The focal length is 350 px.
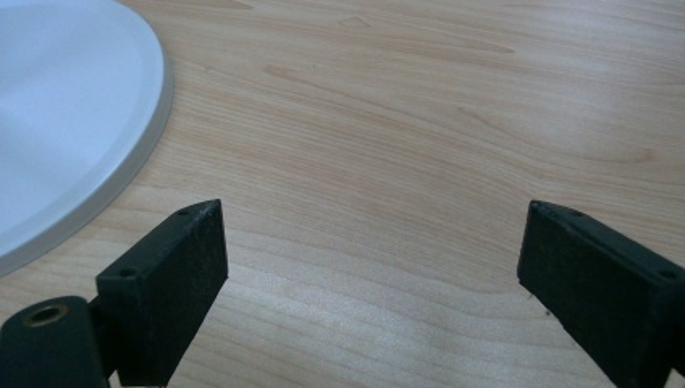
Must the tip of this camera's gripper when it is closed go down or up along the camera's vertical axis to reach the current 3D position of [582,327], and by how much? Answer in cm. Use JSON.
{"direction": "down", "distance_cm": 2.3}

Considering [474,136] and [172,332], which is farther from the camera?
[474,136]

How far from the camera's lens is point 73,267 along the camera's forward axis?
15.5 centimetres

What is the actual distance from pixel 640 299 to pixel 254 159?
0.158 m

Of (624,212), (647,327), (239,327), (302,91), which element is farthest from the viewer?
(302,91)

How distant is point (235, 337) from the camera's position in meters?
0.139

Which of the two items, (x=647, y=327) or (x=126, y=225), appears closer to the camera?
(x=647, y=327)

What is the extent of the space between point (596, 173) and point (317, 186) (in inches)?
5.42

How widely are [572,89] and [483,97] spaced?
52 millimetres

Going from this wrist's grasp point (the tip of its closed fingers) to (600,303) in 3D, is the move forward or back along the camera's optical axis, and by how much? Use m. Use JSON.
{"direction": "back", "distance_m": 0.041}

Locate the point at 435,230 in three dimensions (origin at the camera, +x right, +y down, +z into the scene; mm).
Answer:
(42, 17, 159)

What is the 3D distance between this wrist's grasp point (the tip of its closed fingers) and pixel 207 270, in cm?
5.1

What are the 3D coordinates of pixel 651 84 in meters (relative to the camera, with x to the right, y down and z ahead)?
(0.177, -0.062, 0.200)

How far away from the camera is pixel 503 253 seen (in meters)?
0.153

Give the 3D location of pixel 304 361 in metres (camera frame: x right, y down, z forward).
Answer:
(-0.014, 0.064, 0.134)

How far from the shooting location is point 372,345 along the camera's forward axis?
0.448 ft

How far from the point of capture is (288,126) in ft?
0.625

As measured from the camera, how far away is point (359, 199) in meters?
0.168

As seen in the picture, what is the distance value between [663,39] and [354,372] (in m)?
0.268

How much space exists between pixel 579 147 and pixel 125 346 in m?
0.205

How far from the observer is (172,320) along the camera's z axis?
70 millimetres

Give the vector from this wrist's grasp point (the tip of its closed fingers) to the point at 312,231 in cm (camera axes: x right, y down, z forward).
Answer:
(-2.2, 1.1, 4.8)

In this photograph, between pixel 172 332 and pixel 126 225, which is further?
pixel 126 225

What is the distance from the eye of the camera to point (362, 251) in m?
0.156

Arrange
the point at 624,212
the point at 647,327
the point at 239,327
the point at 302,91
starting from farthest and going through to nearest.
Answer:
the point at 302,91 → the point at 624,212 → the point at 239,327 → the point at 647,327

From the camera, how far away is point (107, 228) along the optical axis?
0.537ft

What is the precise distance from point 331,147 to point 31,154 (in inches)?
5.91
